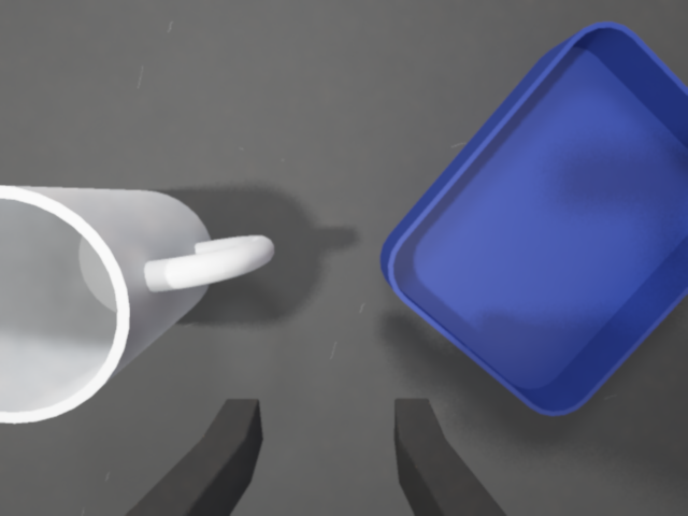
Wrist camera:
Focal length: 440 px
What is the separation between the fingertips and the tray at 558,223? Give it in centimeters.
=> approximately 16.5 cm
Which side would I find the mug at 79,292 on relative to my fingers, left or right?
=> left
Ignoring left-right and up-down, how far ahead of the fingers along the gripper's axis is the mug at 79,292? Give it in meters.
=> approximately 0.081 m
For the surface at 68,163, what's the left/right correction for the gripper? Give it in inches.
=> left: 5.2 in
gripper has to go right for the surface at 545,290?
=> yes
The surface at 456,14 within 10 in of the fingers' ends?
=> yes
